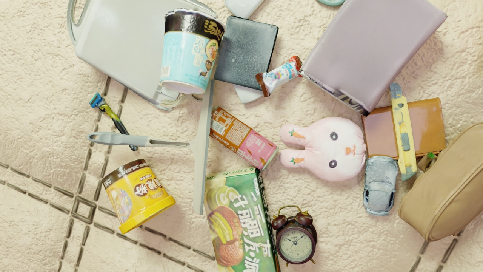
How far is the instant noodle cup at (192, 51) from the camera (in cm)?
60.1
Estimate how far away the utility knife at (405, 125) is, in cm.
60.0
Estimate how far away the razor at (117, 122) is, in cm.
72.8
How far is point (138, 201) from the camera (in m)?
0.641
